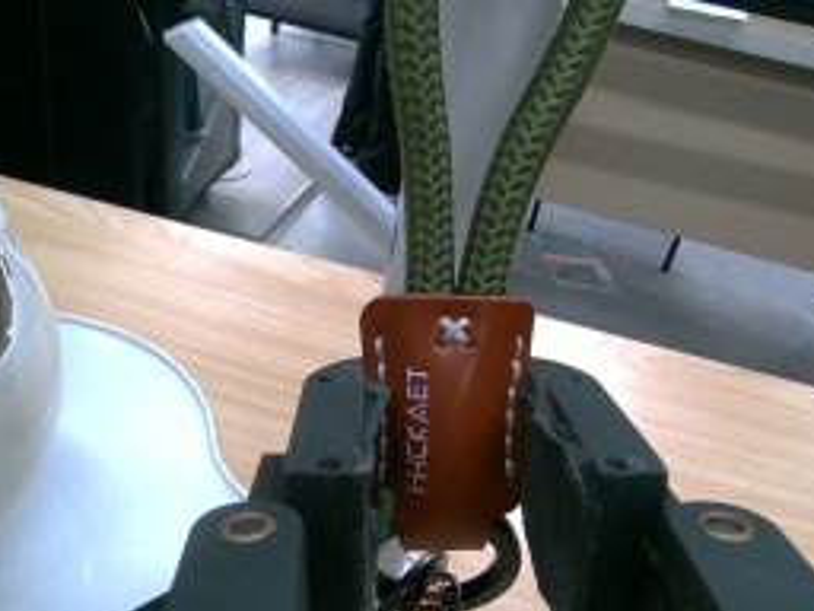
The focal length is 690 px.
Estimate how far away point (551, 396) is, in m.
0.092
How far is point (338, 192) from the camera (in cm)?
12.0
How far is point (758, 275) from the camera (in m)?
2.104
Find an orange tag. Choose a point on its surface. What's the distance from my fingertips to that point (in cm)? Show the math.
Where the fingertips would meet: at (444, 421), depth ≈ 11.2 cm
Orange tag: at (443, 342), depth ≈ 9.0 cm
Ahead = object depth - fingertip depth = 9.0 - 11.2 = -2.2 cm
Right of the fingertips ≈ -0.2 cm
Down from the fingertips ≈ -1.2 cm
Straight-line distance = √(ahead² + right² + down²) = √((-2.2)² + (-0.2)² + (-1.2)²) = 2.5 cm
